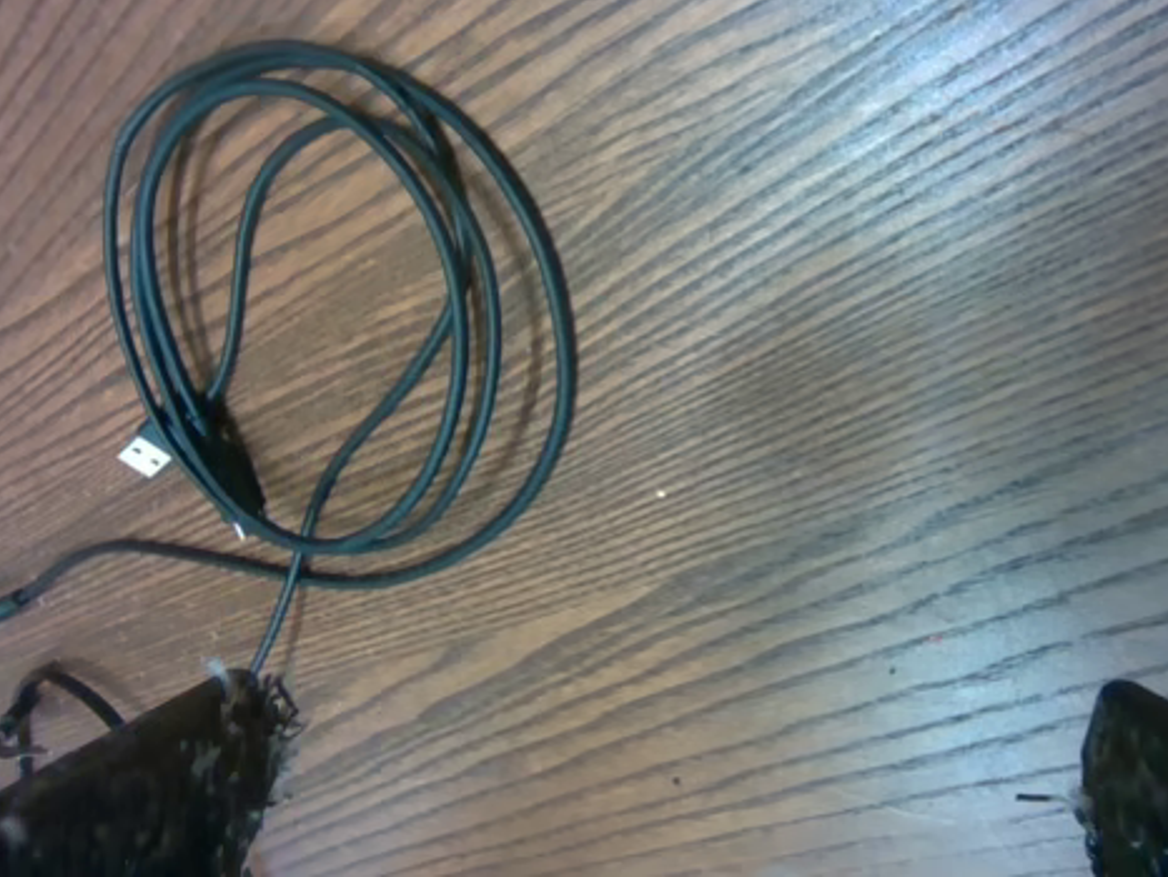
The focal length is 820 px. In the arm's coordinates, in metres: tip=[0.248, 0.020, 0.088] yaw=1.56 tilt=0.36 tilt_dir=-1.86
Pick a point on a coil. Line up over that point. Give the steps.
Coil: pixel (339, 304)
Going straight down, the gripper lands at: (846, 443)
Offset right in the picture ≈ -0.141 m
Offset up in the picture ≈ 0.021 m
Picture right, in the arm's axes = (cos(yaw), sin(yaw)) = (cos(1.56), sin(1.56)) = (0.011, 1.000)
Picture up, in the arm's axes = (-sin(yaw), cos(yaw)) = (-1.000, 0.011)
Move = offset right × picture right + offset up × picture up = -0.141 × (0.011, 1.000) + 0.021 × (-1.000, 0.011) = (-0.023, -0.141) m
Goal = tip + move = (0.248, 0.020) + (-0.023, -0.141) = (0.225, -0.121) m
Distance to move = √((-0.023)² + (-0.141)²) = 0.143 m
Lined up before the move (within 0.02 m)? 0.143 ≥ 0.02, so no
